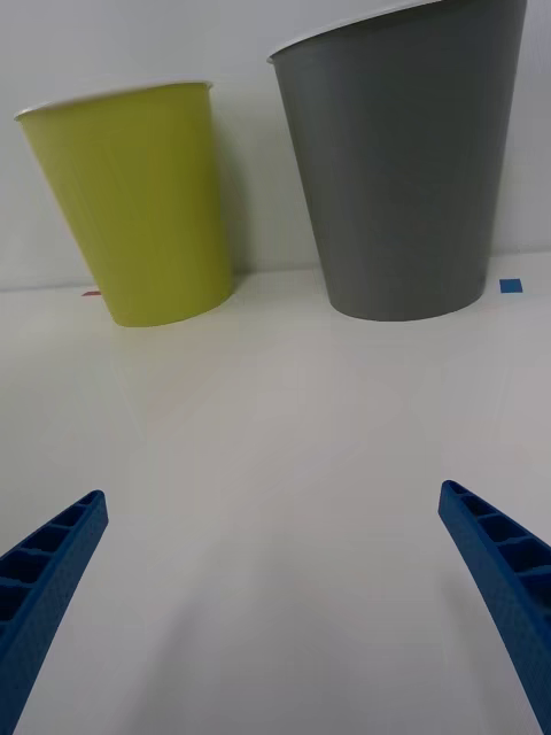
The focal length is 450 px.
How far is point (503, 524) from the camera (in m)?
0.124
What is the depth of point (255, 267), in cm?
63.5
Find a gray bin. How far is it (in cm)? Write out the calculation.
Location: (401, 173)
Endpoints: (296, 160), (503, 160)
Size in pixels = 503 - 296 = 207 px
Actual size ≈ 17.2 cm
Distance from the camera = focal length × actual size / size in pixels = 450 × 17.2 / 207 = 37.4 cm
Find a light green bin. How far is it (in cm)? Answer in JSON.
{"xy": [145, 207], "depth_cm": 45.2}
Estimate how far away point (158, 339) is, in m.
0.477
